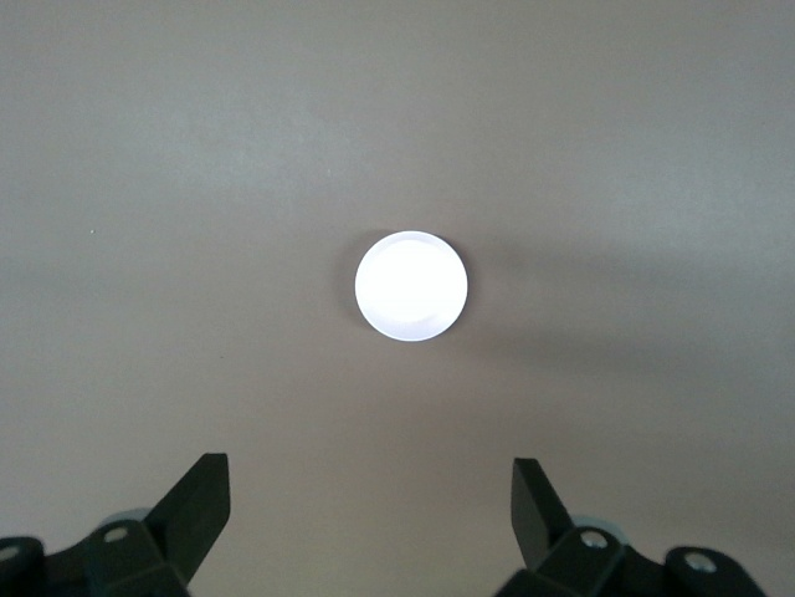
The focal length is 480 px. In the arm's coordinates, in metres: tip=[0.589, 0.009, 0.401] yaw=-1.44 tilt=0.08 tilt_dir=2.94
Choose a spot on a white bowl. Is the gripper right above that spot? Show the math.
White bowl: at (410, 285)
Spot straight below the gripper: (402, 300)
Gap right in the image ≈ 0.010 m
Gap up in the image ≈ 0.017 m
Image right, in the arm's axes = (cos(yaw), sin(yaw)) = (cos(-1.44), sin(-1.44)) = (0.130, -0.991)
Image up, in the arm's axes = (-sin(yaw), cos(yaw)) = (0.991, 0.130)
Move = gap right · image right + gap up · image up = 0.010 · (0.130, -0.991) + 0.017 · (0.991, 0.130) = (0.018, -0.008) m
Target = tip + move = (0.589, 0.009) + (0.018, -0.008) = (0.607, 0.001) m
Length of the move = √(0.018² + (-0.008)²) = 0.01970 m
Lined up (within 0.02 m)? 0.01970 < 0.02, so yes
